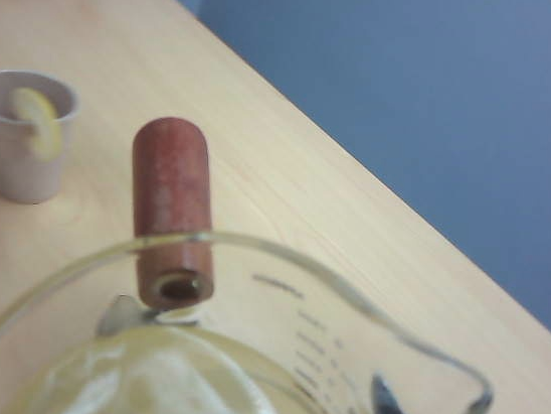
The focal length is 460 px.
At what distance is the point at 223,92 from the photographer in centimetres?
67.1

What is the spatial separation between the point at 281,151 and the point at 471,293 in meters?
0.287

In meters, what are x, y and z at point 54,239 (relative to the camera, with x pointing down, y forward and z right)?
(0.027, 0.383, -0.186)

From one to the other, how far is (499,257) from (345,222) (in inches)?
49.57

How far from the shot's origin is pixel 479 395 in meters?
0.422

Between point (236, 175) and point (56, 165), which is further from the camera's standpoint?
point (236, 175)

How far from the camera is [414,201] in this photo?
68.05 inches

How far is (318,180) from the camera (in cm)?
59.0

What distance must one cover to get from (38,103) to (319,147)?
15.94 inches

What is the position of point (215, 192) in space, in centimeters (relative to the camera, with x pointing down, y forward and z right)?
(-1.6, 50.2, -6.6)

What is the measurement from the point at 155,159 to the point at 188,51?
2.218 feet

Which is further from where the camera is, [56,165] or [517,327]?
[517,327]

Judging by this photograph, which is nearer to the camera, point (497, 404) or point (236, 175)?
point (497, 404)

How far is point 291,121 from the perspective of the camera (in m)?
0.679

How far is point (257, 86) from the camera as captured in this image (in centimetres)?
72.3

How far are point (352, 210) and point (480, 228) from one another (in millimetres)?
1194

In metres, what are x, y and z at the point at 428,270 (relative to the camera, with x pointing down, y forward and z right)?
(0.074, 0.537, 0.178)

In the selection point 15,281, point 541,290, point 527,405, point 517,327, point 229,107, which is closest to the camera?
point 15,281

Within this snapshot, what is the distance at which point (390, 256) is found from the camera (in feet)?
1.743

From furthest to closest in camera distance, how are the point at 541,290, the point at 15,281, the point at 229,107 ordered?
the point at 541,290
the point at 229,107
the point at 15,281

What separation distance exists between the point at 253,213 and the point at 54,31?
1.303 ft

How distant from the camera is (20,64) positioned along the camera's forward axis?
545 mm

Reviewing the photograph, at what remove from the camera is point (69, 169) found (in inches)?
17.65
